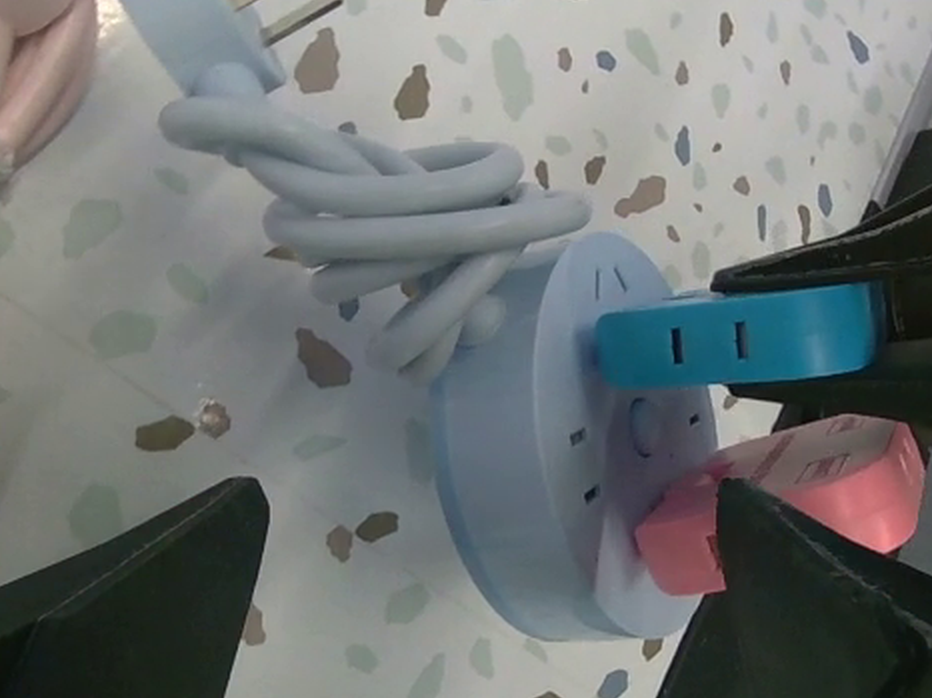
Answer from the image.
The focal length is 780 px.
The gripper's remaining advance to be level with the blue plug near (689, 339) is 2.3 centimetres.
Laterally, the blue plug near (689, 339) lies away from the gripper tips by 3.9 centimetres to the right.
Relative to the gripper, the pink plug near (849, 469) is on the right.
Relative to the camera, the pink plug near (849, 469) sits at a depth of 14.7 centimetres.
